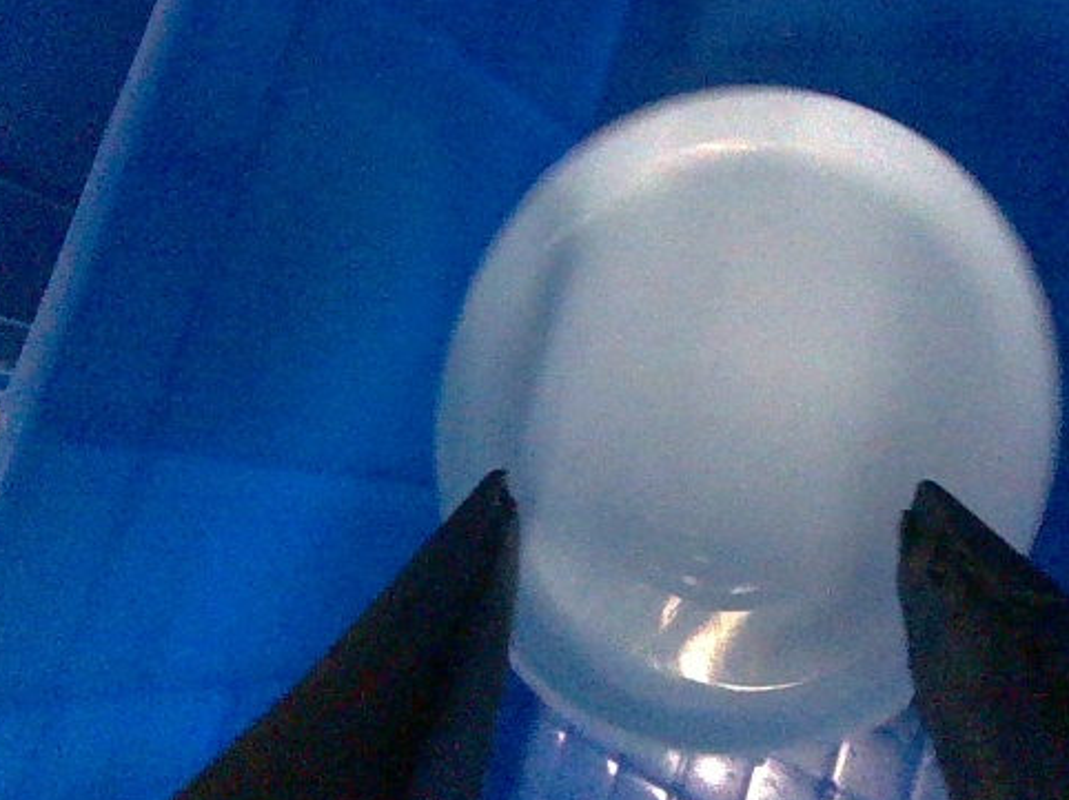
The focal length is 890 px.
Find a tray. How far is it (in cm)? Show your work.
Pixel: (752, 391)
Endpoints: (729, 750), (768, 86)
Span in the image = sqrt((768 - 729)^2 + (750 - 86)^2) = 665 px
True span ≈ 19.7 cm
Distance = focal length * true span / span in the image = 890 * 19.7 / 665 = 26.4 cm
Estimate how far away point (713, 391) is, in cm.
28.9
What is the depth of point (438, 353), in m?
0.299
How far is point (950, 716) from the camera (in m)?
0.086
